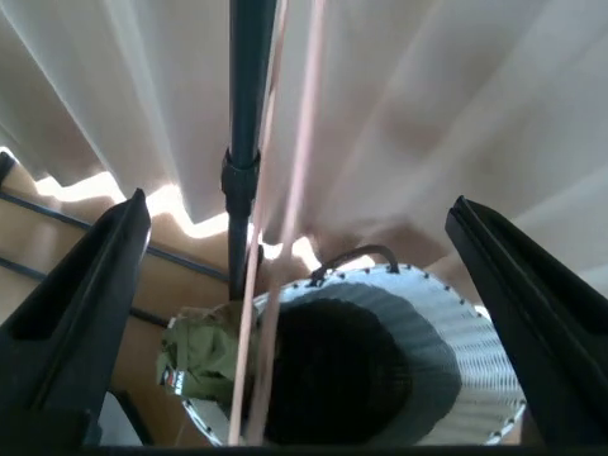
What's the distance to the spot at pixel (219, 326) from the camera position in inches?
21.8

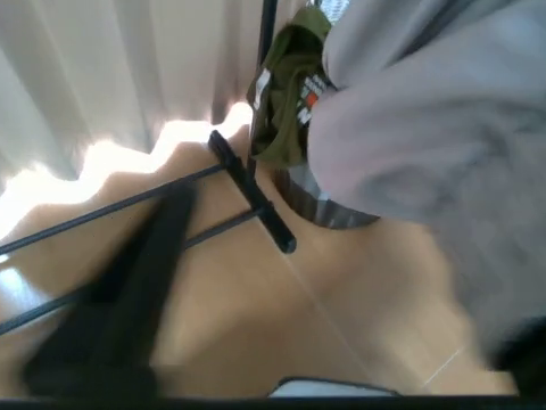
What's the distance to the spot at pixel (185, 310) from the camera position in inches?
30.1

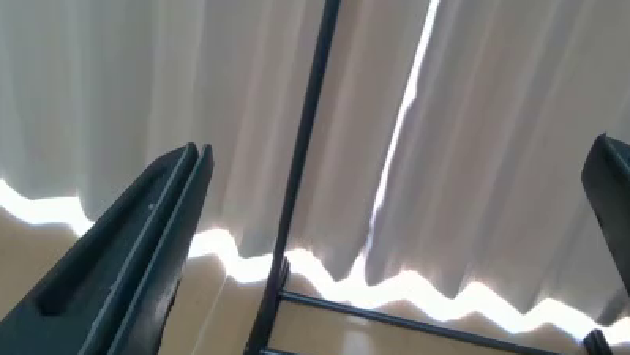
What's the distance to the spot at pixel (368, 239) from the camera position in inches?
43.9

